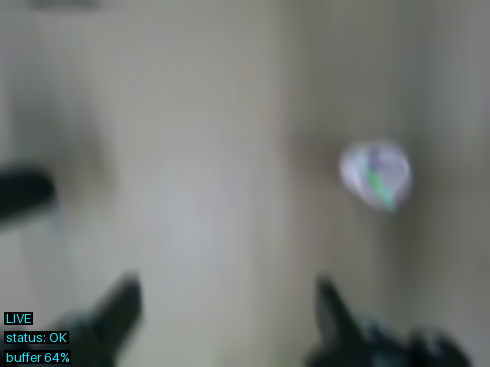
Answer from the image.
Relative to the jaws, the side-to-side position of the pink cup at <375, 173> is 228 millimetres right.
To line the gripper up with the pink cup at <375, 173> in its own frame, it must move 28 millimetres up.
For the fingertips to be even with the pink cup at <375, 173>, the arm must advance 374 millimetres.
